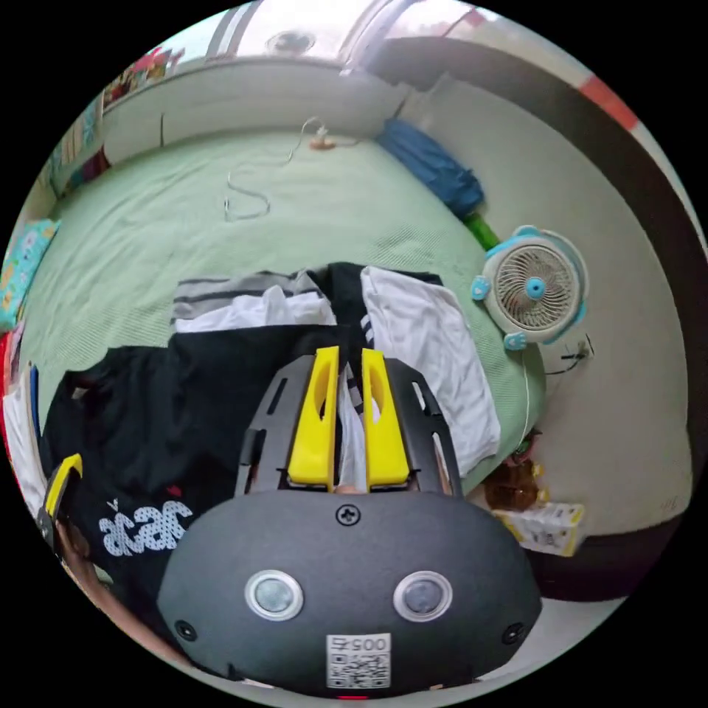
1. What depth does the camera see point (519, 436) at (centimetres)?
approximately 42.1 centimeters
2. What's the distance to the small fan from the camera position (centimetres)?
approximately 34.4 centimeters
3. If I'm looking through this camera, how far away is point (378, 342) (centimetres)?
approximately 26.1 centimeters
